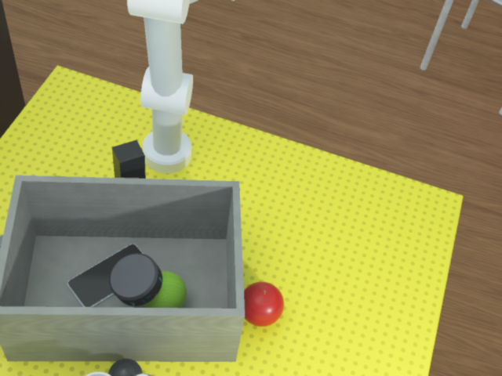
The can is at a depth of 1170 mm.
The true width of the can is 82 mm.
